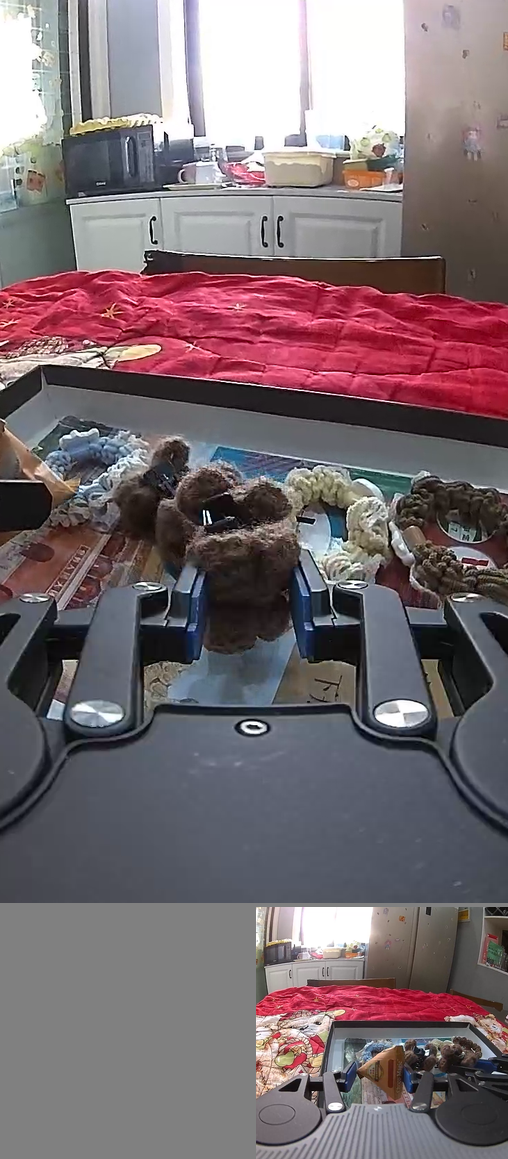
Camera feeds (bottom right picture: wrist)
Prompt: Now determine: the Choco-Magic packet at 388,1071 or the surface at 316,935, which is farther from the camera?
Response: The surface at 316,935 is farther.

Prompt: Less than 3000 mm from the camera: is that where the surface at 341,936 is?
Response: Yes.

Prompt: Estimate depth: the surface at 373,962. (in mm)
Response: Depth: 1238 mm.

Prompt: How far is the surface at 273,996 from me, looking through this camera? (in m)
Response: I'd say 0.411 m.

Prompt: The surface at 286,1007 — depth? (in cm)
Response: That's 35.7 cm.

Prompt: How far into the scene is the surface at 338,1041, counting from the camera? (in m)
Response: Depth: 0.244 m.

